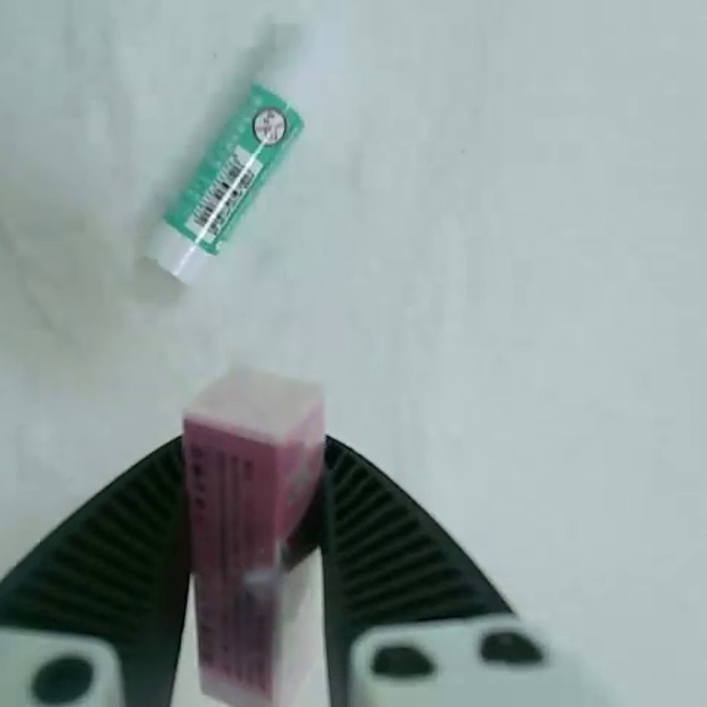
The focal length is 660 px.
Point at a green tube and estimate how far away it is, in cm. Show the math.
Pixel: (224, 176)
Opposite edges: (167, 270), (310, 56)
Size in pixels = √((310 − 167)² + (270 − 56)²) = 257 px
Actual size ≈ 7.9 cm
Depth = focal length × actual size ÷ size in pixels = 660 × 7.9 ÷ 257 = 20.3 cm
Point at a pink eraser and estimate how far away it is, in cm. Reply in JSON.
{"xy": [252, 589], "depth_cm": 11.5}
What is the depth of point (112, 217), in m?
0.21
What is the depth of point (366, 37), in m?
0.20
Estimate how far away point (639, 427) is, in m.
0.22
